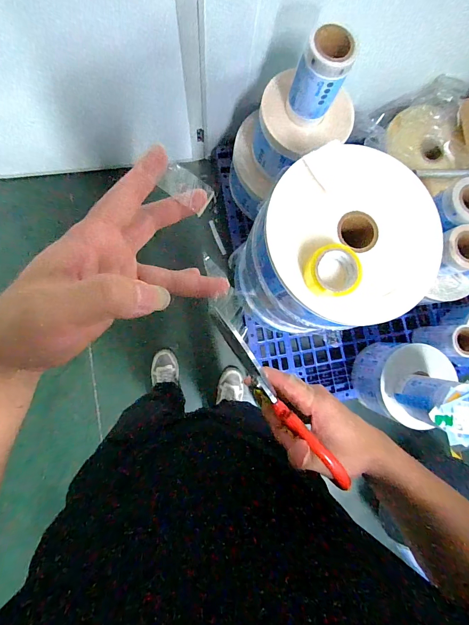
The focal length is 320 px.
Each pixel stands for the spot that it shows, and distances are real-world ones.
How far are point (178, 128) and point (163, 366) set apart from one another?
90.5 cm

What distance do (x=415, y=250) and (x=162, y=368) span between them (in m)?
0.966

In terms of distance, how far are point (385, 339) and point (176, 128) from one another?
1.140 meters

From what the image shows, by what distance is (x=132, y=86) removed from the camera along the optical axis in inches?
39.18

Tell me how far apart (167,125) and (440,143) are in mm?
1011

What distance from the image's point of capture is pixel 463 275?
3.312 ft

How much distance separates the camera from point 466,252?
86.8cm

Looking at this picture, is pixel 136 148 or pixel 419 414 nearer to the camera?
pixel 419 414

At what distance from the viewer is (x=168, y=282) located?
0.232 meters

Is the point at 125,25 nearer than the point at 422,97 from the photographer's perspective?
Yes

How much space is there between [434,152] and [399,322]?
0.641 metres

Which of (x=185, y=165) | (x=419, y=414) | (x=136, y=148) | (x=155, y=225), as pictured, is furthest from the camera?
(x=185, y=165)

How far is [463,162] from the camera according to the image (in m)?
1.178

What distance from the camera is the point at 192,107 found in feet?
3.510

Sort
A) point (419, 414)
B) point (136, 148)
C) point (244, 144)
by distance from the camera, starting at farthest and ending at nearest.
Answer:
point (136, 148)
point (244, 144)
point (419, 414)

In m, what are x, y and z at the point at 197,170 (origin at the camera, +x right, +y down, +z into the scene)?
(-0.166, -0.643, 1.411)

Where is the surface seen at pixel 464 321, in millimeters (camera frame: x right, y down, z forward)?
(875, 33, 1188)

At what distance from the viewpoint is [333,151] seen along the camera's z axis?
672mm

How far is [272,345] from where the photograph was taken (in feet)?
4.120

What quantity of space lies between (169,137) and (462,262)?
3.593ft

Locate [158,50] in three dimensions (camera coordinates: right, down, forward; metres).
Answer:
(-0.216, -0.742, 0.867)

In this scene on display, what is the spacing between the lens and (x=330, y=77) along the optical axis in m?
0.680

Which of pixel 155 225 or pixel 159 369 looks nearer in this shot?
pixel 155 225
